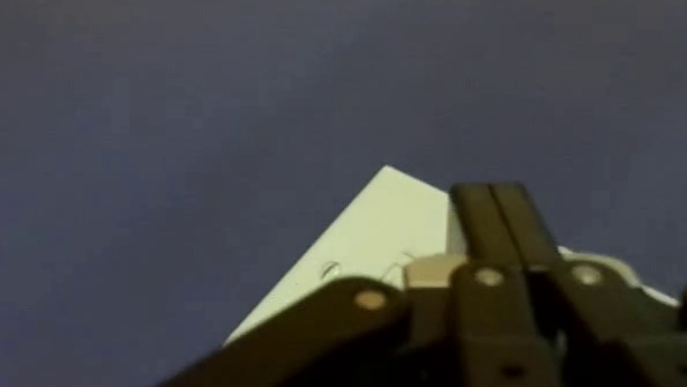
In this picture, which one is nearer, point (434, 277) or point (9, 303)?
point (434, 277)

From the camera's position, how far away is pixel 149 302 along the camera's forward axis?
27.7cm

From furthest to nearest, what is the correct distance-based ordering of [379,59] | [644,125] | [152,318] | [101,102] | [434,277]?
[101,102], [379,59], [152,318], [644,125], [434,277]

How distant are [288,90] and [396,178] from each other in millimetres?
75

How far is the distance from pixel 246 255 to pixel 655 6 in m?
0.153

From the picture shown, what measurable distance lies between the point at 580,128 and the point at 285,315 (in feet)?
0.515

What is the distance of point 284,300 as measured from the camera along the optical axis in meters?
0.254

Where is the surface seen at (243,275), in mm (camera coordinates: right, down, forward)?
(-32, 26, 268)

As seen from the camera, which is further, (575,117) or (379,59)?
(379,59)

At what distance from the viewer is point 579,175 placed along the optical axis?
0.239m

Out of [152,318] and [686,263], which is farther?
[152,318]

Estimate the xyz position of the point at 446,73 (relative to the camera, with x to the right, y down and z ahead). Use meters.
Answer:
(0.035, -0.042, 0.290)

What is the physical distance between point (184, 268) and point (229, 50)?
0.116 meters

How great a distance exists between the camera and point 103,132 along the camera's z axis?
0.356m

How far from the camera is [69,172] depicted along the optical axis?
1.137ft

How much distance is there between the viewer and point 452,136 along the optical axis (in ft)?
0.884

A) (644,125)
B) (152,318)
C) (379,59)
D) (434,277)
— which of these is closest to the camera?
(434,277)

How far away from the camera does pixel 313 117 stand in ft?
0.999

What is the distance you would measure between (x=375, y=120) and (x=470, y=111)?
0.034 m

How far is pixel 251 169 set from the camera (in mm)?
300

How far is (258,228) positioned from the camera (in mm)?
279

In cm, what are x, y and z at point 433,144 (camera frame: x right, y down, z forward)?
(2.9, -1.6, 27.1)

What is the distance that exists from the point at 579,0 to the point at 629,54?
35mm
